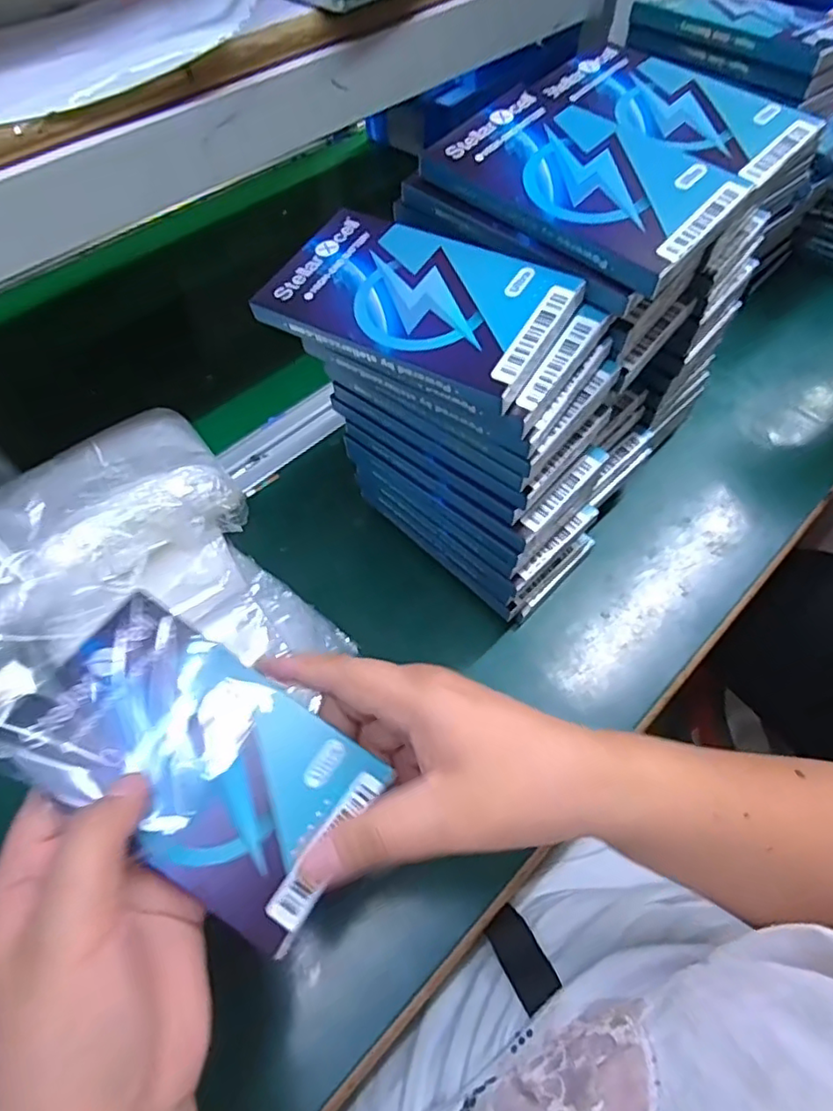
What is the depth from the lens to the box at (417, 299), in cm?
27.8
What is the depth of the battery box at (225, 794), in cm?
23.9
